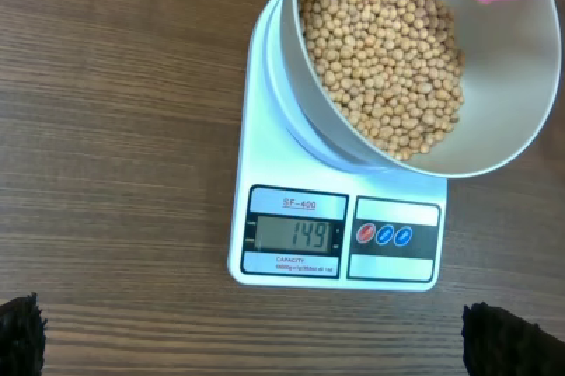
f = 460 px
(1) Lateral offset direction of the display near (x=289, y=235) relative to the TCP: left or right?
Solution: right
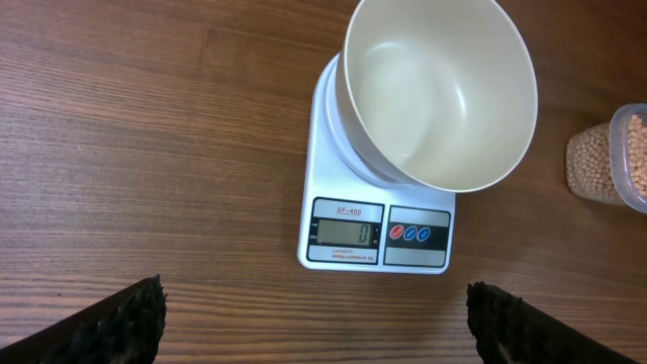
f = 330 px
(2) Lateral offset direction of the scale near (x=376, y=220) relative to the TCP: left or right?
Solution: right
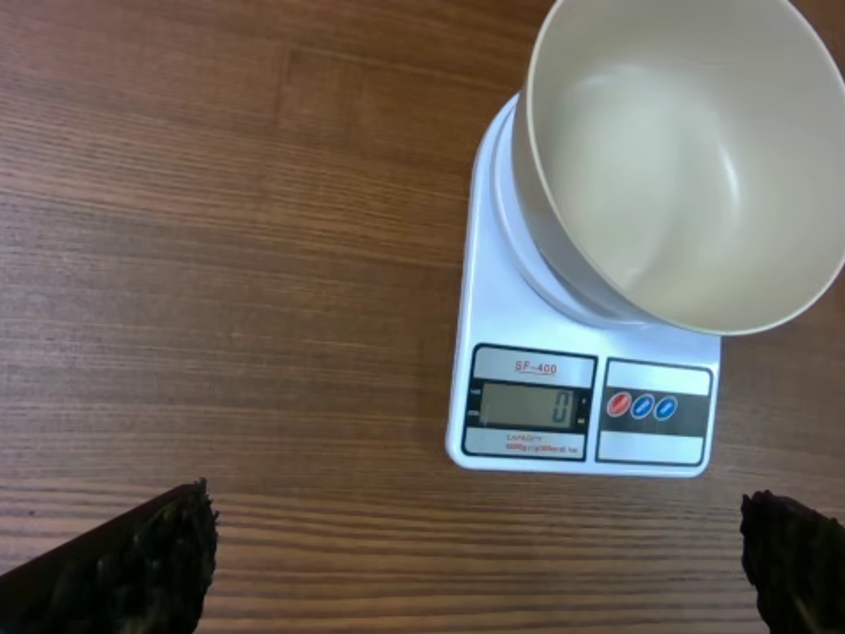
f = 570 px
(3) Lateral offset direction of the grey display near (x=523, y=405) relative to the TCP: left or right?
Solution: right
